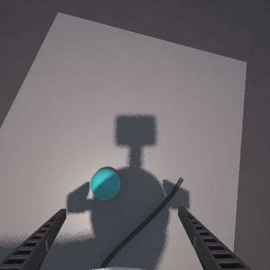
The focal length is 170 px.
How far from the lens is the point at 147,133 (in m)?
0.284

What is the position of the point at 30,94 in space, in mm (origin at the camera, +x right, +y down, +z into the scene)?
(-183, -70, 281)

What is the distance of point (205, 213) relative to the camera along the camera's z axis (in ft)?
0.854

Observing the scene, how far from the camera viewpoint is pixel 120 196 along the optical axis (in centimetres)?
25.4

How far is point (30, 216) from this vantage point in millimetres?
234

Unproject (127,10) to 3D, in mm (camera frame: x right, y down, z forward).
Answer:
(-16, -266, 354)

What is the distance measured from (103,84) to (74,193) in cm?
19.2

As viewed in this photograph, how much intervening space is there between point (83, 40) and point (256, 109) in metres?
0.358

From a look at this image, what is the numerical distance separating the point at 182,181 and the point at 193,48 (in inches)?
10.47

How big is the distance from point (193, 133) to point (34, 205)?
0.908ft

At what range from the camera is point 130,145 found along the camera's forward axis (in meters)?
0.276

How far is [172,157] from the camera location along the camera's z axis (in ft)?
0.913

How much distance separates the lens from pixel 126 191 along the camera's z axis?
0.256 m

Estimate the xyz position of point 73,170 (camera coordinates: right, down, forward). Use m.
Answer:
(-0.097, 0.056, 0.256)

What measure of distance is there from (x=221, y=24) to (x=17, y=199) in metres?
0.514

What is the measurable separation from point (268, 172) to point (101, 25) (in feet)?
1.369

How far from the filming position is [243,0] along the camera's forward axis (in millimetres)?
396

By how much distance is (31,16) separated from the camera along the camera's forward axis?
0.327 meters
